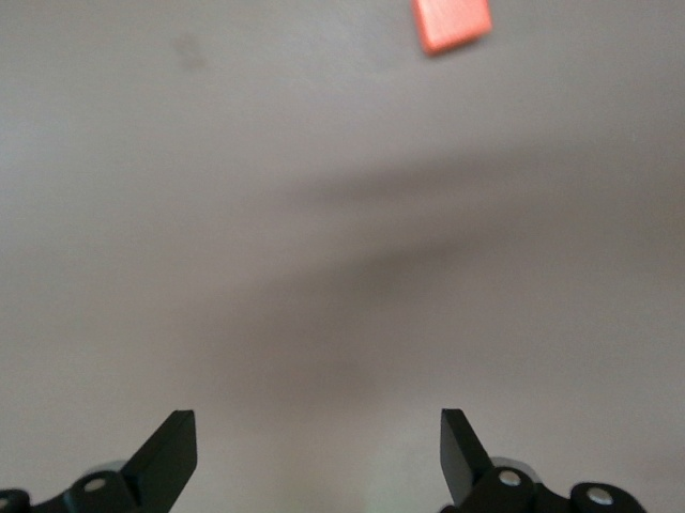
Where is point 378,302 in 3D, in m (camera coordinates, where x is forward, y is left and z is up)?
(0.461, -0.036, -0.046)

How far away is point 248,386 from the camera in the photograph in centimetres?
51.8

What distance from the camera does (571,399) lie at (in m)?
0.486

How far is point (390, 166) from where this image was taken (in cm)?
40.7

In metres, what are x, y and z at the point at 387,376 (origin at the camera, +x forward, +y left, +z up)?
(0.496, -0.050, -0.138)

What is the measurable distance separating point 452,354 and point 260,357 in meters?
0.227

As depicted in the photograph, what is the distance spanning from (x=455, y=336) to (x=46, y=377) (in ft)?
1.729

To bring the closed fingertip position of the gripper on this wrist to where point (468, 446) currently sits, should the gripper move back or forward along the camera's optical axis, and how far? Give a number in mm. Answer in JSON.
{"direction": "back", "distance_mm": 43}

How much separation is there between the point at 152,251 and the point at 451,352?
357 mm

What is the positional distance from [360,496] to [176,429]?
1.705 feet

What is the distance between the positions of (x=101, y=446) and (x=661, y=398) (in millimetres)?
724

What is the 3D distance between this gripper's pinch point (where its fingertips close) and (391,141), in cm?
29.9

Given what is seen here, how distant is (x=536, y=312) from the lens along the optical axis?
45.0cm

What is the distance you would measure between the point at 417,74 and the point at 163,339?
1.352 feet

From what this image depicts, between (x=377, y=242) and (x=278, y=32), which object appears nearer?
(x=278, y=32)

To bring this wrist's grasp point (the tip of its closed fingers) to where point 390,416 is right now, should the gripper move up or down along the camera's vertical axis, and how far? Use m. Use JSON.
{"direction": "down", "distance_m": 0.132}

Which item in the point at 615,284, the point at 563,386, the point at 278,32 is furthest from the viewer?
the point at 563,386

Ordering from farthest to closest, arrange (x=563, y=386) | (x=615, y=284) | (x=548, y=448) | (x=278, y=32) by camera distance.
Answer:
(x=548, y=448) > (x=563, y=386) > (x=615, y=284) > (x=278, y=32)

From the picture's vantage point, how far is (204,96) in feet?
1.303

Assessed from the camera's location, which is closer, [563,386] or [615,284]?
[615,284]

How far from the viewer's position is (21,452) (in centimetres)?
59.5

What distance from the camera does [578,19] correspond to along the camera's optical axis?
35.0cm

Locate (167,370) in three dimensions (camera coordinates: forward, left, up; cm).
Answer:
(52.0, 22.5, -13.8)

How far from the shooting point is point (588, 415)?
49.2cm

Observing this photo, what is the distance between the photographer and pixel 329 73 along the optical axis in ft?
1.251

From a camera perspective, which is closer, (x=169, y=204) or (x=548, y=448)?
(x=169, y=204)

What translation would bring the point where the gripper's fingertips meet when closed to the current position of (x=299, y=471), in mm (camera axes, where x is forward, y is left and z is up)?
(400, 53, -226)
